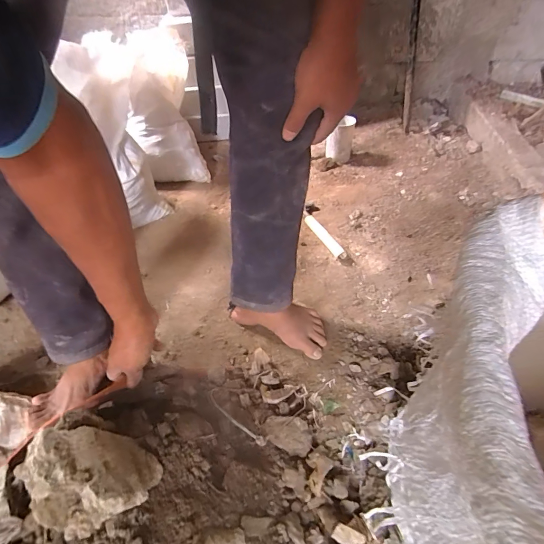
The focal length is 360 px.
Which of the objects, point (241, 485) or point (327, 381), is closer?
point (241, 485)

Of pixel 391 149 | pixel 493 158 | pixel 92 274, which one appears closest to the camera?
pixel 92 274

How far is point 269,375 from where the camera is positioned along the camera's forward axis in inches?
25.71

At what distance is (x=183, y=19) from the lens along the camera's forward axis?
120.4 cm

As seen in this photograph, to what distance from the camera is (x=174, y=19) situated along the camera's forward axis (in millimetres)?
1197

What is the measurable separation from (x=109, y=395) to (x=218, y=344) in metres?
0.26

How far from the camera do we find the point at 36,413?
57.9 centimetres

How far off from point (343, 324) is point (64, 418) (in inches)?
20.79

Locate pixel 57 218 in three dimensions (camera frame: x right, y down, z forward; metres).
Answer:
(-0.214, -0.053, 0.345)

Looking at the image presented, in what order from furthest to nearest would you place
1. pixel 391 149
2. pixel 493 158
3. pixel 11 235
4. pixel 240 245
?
pixel 391 149 > pixel 493 158 > pixel 240 245 > pixel 11 235

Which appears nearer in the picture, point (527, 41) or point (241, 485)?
point (241, 485)

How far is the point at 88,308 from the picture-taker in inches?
23.67

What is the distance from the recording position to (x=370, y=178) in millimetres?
1145

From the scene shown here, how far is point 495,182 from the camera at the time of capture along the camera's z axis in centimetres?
105.3

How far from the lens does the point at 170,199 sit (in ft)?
3.69

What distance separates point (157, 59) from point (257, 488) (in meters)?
1.14

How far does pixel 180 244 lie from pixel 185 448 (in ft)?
2.07

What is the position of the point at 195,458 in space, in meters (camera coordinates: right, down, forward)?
(-0.102, 0.246, 0.465)

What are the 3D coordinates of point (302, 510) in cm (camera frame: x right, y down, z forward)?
(4.0, 32.3, 48.3)

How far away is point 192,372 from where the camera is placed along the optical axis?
1.978ft

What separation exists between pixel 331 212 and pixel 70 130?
2.708 ft

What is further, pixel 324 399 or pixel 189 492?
pixel 324 399

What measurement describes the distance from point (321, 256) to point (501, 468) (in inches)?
31.26
